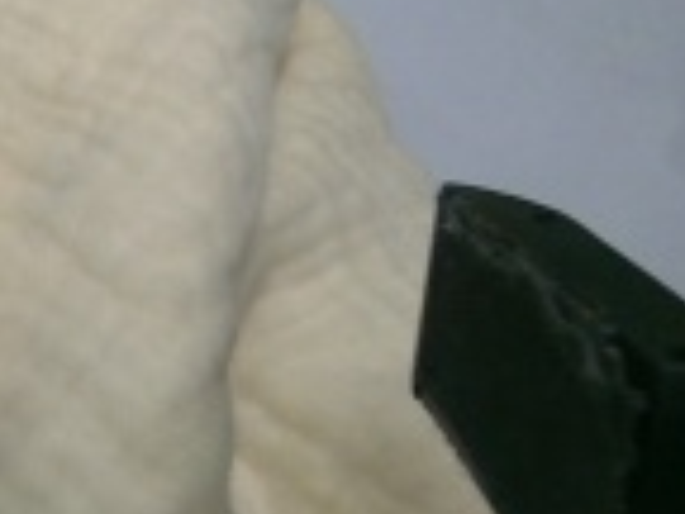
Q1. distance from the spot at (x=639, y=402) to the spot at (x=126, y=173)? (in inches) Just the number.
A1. 3.8

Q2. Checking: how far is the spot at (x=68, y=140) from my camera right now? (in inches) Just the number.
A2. 6.4

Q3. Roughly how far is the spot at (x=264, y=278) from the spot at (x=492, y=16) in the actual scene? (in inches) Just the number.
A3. 3.9

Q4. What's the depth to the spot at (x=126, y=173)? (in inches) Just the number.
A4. 6.3

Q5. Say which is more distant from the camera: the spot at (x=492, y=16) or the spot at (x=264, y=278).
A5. spot at (x=492, y=16)

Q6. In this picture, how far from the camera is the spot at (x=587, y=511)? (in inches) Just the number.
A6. 3.4

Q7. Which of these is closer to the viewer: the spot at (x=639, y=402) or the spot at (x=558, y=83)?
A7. spot at (x=639, y=402)

